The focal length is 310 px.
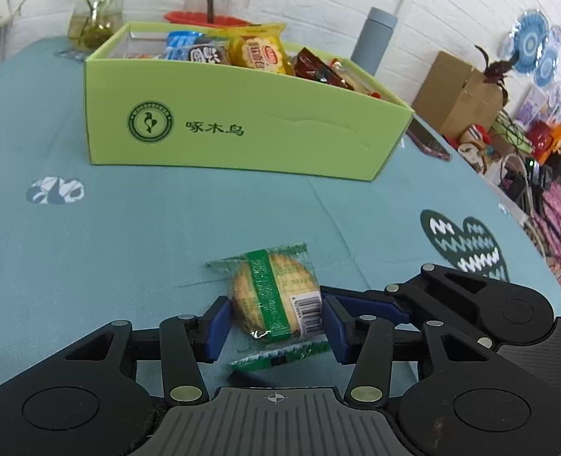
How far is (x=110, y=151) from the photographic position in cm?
21.1

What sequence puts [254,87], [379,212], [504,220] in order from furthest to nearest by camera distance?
[504,220] > [379,212] > [254,87]

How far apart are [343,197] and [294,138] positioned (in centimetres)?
7.4

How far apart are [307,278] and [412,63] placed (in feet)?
2.955

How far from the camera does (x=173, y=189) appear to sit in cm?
22.5

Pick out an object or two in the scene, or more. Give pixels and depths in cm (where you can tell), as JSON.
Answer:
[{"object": "grey bottle", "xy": [376, 37], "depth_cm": 48.5}, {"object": "teal tablecloth", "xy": [150, 238], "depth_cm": 18.7}, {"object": "light green box", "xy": [241, 127], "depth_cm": 23.1}, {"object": "green band", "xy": [276, 294]}]

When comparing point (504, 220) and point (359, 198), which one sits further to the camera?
point (504, 220)

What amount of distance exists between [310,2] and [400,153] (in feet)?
1.564

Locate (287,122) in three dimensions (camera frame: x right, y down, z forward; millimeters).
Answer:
(6, -85, 238)

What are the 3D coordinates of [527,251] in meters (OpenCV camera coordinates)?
(0.381, 0.034, 0.358)

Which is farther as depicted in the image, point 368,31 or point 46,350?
point 368,31

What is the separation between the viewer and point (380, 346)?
0.264ft

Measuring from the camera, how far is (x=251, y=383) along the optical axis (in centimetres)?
13.9

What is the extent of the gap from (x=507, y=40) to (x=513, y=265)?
1.017 m

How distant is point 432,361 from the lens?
0.070 m

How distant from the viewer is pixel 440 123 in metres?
0.799

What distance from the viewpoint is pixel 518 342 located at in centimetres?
9.8

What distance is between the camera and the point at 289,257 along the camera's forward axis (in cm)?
16.8
